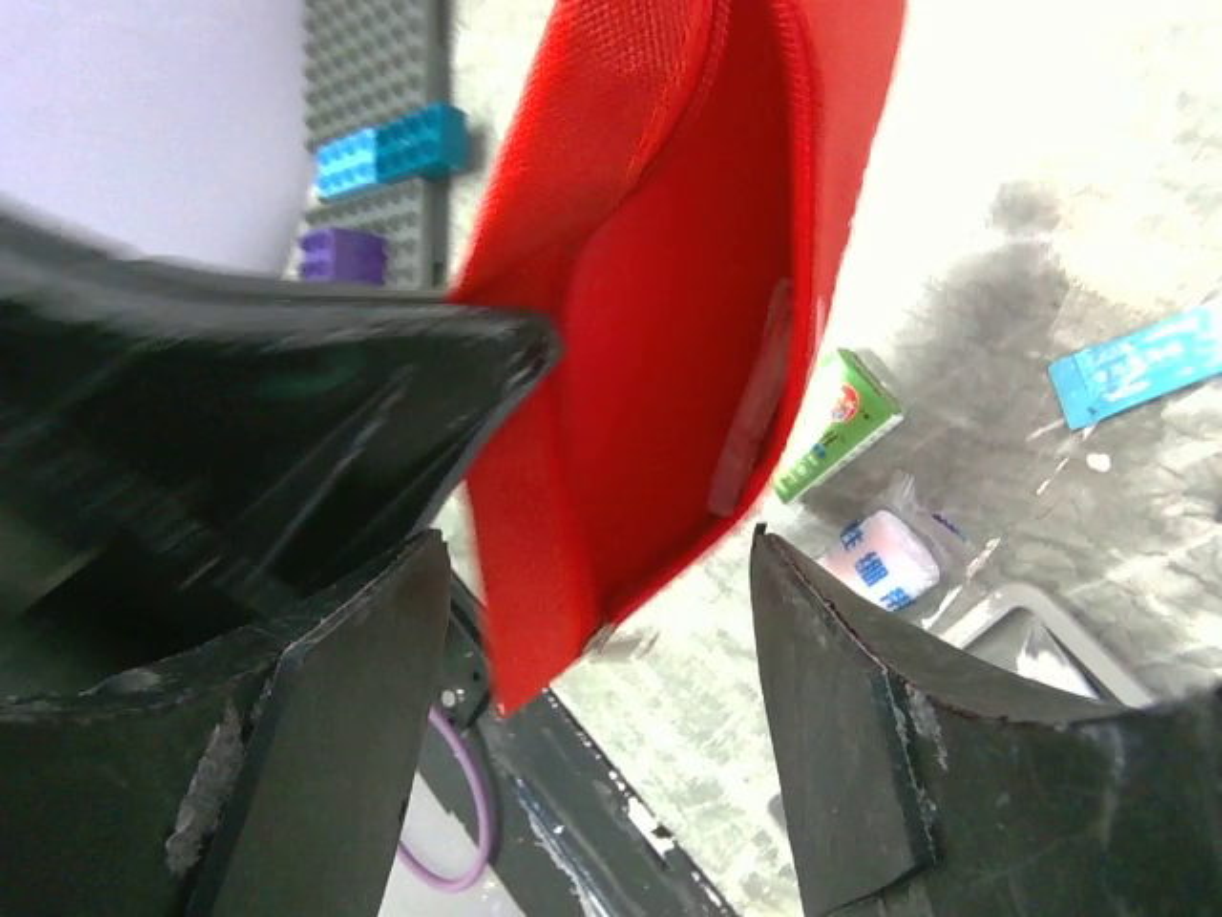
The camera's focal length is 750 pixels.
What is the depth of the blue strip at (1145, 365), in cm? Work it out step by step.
Physical size ~ 2.2 cm
Endpoints: (1133, 334), (1158, 396)
Size in pixels = sqrt((1158 - 1133)**2 + (396 - 334)**2) = 67 px
Depth = focal length * physical size / size in pixels = 750 * 2.2 / 67 = 24.6 cm
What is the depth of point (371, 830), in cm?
10.3
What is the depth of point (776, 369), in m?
0.15
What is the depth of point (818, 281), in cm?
14.1
